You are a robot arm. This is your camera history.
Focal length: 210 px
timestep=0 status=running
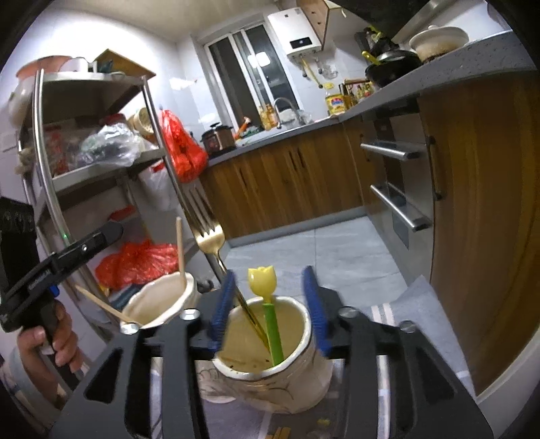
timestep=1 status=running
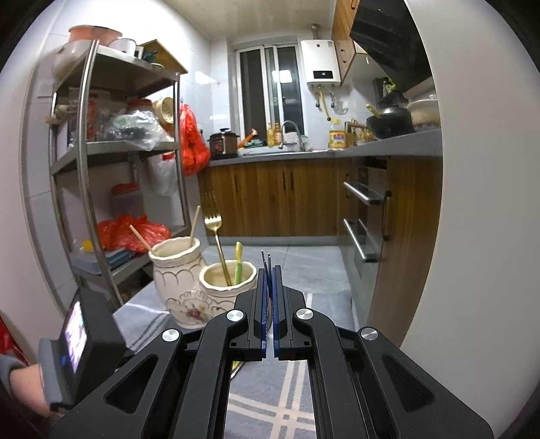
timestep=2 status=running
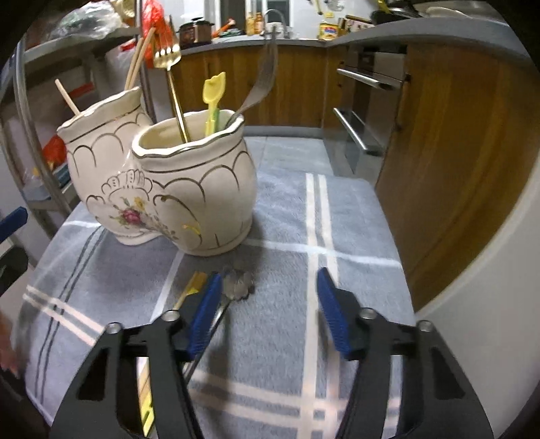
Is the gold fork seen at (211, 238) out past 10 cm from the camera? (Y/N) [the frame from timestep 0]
Y.

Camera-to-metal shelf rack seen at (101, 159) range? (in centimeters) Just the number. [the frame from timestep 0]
45.1

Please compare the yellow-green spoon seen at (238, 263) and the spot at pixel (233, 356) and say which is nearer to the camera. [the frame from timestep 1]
spot at pixel (233, 356)

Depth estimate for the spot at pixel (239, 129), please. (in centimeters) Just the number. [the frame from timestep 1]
222.2

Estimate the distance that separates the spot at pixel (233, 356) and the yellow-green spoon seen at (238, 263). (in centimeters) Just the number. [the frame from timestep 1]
23.6

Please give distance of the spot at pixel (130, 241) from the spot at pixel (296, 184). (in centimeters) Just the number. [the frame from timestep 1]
127.6

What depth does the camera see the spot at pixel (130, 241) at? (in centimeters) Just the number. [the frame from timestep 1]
65.1

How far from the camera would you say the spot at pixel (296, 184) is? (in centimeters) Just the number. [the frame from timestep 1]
162.8

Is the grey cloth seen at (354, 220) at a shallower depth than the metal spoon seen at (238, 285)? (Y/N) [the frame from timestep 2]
N.

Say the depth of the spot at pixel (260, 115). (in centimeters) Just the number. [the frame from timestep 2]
141.8

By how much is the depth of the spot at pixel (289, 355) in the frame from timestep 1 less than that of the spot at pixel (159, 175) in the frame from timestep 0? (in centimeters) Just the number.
83.5

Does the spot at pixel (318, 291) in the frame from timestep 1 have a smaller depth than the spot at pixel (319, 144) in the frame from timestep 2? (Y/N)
Y.

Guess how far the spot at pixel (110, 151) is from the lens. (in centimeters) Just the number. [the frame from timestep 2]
10.7

